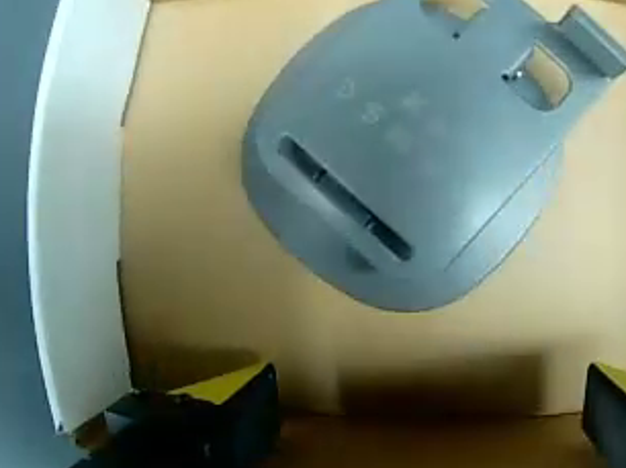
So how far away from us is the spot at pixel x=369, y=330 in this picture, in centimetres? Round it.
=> 13 cm
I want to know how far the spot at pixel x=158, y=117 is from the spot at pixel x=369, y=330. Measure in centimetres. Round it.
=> 11 cm
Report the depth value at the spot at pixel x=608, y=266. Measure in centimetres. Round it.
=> 11 cm
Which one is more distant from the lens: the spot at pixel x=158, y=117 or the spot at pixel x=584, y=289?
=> the spot at pixel x=158, y=117
